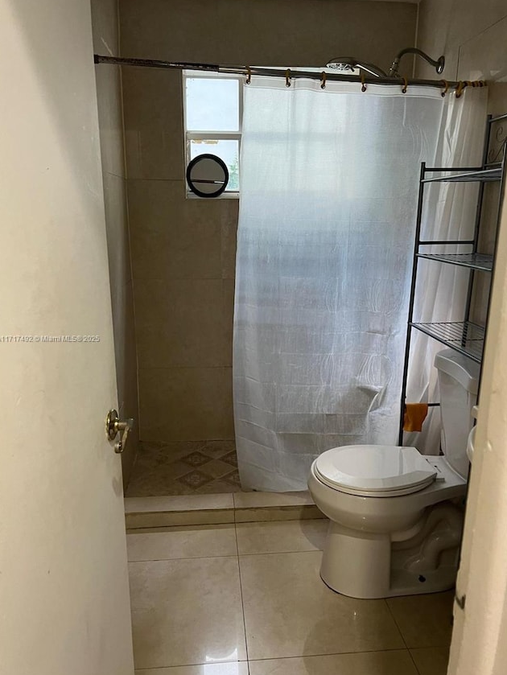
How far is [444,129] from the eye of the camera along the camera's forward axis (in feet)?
6.69

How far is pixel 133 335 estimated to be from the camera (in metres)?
2.73

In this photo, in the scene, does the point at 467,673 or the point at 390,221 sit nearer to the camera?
the point at 467,673

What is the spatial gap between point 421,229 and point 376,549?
1.23 metres

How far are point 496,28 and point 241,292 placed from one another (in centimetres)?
128

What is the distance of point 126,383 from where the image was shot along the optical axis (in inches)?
99.4

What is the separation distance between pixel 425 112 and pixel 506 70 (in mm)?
311

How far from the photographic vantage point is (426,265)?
213 centimetres

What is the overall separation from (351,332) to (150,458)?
1.26 metres

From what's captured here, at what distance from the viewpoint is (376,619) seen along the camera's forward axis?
1.72 meters

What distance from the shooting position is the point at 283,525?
220cm

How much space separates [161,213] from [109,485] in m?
1.81

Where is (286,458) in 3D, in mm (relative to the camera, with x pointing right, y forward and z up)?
(147, 2305, -533)

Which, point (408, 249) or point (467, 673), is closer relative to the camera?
point (467, 673)

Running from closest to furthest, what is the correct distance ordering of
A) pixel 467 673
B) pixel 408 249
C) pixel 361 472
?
pixel 467 673 → pixel 361 472 → pixel 408 249

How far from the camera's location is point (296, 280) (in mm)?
2128

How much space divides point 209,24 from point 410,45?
954mm

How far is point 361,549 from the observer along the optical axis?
1804mm

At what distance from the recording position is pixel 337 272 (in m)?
2.13

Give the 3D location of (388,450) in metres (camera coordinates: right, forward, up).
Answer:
(0.50, 1.95, -0.42)

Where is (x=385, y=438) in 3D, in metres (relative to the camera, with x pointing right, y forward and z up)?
(0.58, 2.31, -0.44)

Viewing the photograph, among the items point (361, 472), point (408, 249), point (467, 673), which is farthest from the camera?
point (408, 249)
